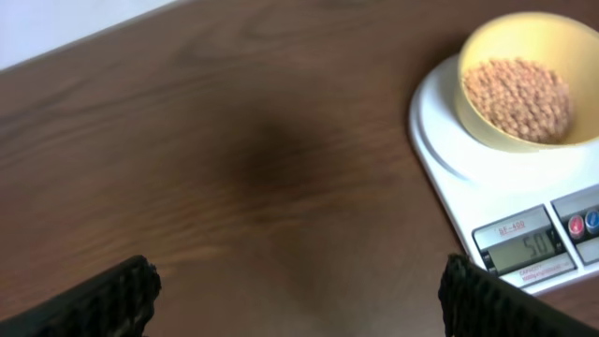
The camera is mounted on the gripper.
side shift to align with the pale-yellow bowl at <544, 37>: right 20.2 cm
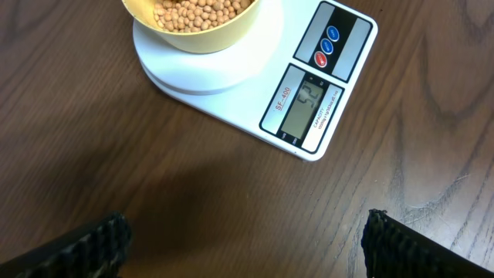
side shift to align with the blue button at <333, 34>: right 8.0 cm
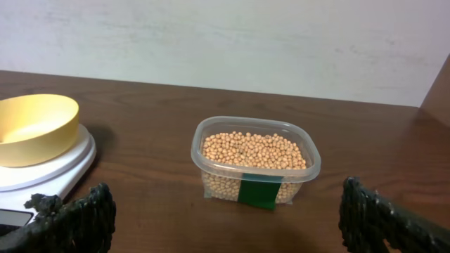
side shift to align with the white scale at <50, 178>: left 20.8 cm
